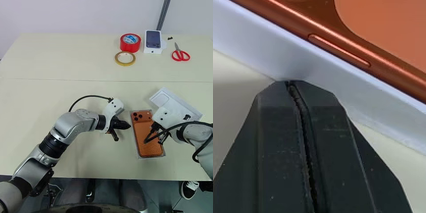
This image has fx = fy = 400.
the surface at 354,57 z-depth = 95 millimeters
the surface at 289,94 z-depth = 85 millimeters
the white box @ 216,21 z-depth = 89 millimeters
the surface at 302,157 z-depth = 66 millimeters
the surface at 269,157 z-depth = 64 millimeters
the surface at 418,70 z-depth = 100 millimeters
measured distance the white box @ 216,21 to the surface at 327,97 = 31 millimeters
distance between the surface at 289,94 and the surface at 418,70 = 33 millimeters
